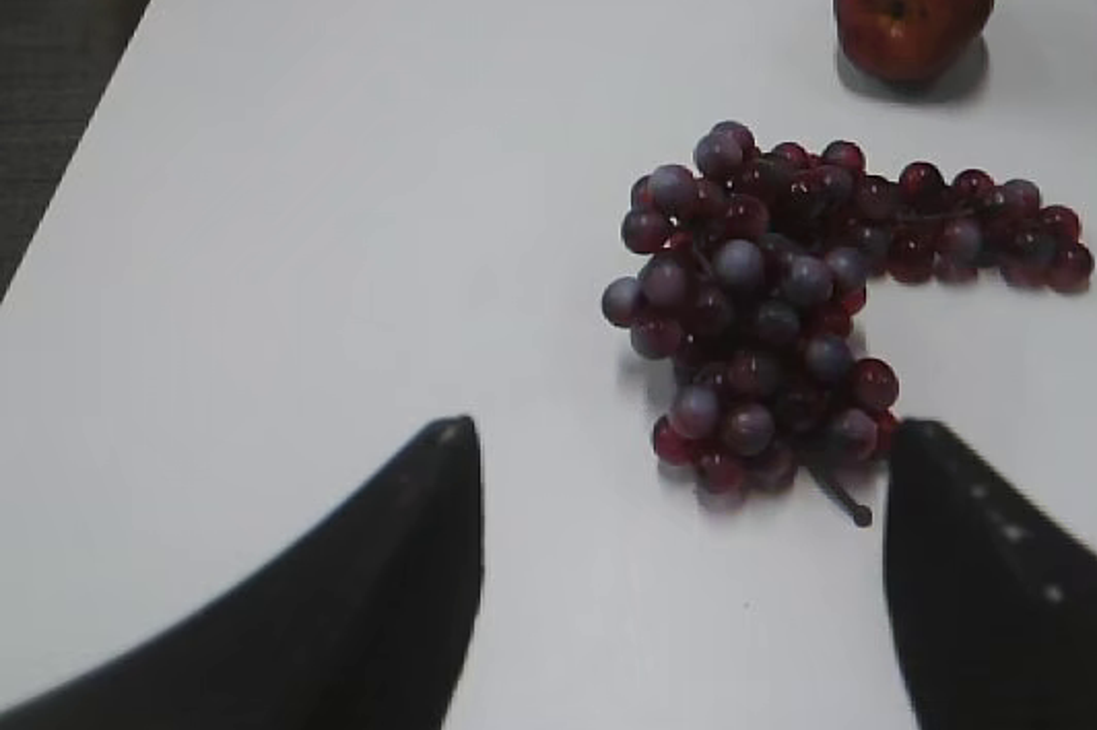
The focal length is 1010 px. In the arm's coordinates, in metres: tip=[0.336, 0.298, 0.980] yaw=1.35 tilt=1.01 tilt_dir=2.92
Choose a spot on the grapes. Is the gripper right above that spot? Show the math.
Grapes: at (749, 318)
Spot straight below the gripper: below the image
Error right in the image ≈ 0.025 m
Error up in the image ≈ 0.135 m
Image right, in the arm's axes = (cos(yaw), sin(yaw)) = (cos(1.35), sin(1.35)) = (0.219, 0.976)
Image up, in the arm's axes = (-sin(yaw), cos(yaw)) = (-0.976, 0.219)
Move = error right × image right + error up × image up = 0.025 × (0.219, 0.976) + 0.135 × (-0.976, 0.219) = (-0.126, 0.054) m
Goal = tip + move = (0.336, 0.298) + (-0.126, 0.054) = (0.210, 0.352) m
Distance to move = √((-0.126)² + 0.054²) = 0.137 m
Lined up (within 0.02 m)? 0.137 ≥ 0.02, so no
